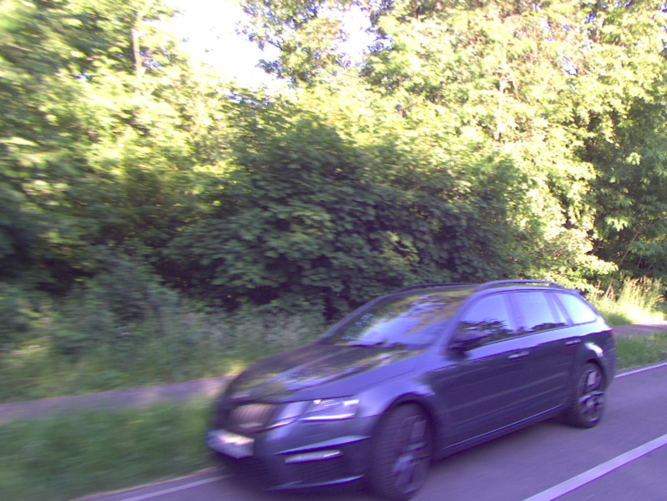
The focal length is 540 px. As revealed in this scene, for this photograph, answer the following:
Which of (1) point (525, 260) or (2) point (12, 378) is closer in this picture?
(2) point (12, 378)

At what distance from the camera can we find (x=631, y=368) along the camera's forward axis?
8.37m

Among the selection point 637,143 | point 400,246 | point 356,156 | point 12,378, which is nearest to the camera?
point 12,378

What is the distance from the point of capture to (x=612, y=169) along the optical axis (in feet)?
67.5

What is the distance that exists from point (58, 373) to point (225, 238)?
4.86 metres

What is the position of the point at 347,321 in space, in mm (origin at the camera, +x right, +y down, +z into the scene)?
(145, 660, 5214)

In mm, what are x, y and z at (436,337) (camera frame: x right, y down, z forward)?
(1106, 894, 5659)

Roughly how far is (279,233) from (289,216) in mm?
360

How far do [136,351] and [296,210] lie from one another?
3.76m

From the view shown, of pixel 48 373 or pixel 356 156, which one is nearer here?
pixel 48 373

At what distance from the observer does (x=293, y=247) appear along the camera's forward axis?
10864mm

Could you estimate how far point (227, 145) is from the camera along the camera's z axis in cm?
1101

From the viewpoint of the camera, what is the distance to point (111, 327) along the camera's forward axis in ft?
28.7

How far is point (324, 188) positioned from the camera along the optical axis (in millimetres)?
10702

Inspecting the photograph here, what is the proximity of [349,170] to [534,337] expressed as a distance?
728 centimetres

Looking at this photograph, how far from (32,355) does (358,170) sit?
6681 millimetres

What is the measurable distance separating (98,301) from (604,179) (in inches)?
788

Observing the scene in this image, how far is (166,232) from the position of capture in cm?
1262

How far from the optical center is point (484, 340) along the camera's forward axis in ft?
16.5

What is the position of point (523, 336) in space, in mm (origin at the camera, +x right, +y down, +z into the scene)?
(1672, 723, 4607)

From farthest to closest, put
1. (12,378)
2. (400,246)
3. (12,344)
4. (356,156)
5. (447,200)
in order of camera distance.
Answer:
(400,246), (447,200), (356,156), (12,344), (12,378)

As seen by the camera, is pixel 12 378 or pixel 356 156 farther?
pixel 356 156

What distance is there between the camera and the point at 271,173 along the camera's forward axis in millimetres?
11511
